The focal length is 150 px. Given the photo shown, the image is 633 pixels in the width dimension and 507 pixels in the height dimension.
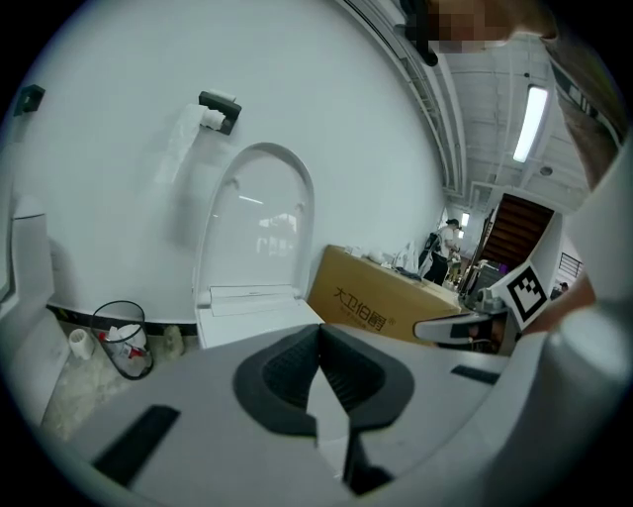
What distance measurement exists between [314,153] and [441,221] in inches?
161.13

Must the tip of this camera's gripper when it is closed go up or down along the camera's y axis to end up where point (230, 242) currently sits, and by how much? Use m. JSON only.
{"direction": "up", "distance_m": 0.086}

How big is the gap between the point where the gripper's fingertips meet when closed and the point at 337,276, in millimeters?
780

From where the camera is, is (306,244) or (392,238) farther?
(392,238)

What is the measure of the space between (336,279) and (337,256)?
13.8 centimetres

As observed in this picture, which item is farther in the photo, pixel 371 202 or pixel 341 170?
pixel 371 202

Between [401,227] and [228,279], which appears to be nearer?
[228,279]

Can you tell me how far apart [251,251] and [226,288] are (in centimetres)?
14.3

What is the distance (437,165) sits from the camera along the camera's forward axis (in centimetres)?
197.9

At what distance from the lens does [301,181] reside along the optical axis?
54.5cm

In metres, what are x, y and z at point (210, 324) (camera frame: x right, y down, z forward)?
(-0.263, 0.177, 0.303)

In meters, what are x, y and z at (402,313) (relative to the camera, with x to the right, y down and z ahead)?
(0.371, 0.263, 0.572)

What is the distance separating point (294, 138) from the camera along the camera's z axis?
63.2 cm

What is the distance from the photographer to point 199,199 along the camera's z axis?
0.495 meters

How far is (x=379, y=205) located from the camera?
1230mm

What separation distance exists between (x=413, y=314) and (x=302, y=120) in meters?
1.056

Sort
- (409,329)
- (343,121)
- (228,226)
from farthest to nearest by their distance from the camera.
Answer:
(343,121) → (409,329) → (228,226)

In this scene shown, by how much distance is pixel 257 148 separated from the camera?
0.394 metres

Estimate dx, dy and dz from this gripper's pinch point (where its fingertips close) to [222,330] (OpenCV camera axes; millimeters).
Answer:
(-241, 137, 198)

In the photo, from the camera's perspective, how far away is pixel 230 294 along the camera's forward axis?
0.403 metres

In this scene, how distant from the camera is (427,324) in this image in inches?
6.72

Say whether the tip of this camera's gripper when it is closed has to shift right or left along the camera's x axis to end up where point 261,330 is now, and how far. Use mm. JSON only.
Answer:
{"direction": "left", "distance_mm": 159}

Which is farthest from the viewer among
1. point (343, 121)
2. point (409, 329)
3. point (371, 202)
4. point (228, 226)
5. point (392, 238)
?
point (392, 238)

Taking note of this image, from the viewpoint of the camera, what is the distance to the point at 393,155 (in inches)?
44.94

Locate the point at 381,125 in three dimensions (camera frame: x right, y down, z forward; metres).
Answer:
(0.523, -1.035, 0.934)

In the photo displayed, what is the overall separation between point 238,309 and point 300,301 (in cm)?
23.5

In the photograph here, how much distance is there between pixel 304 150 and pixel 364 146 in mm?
520
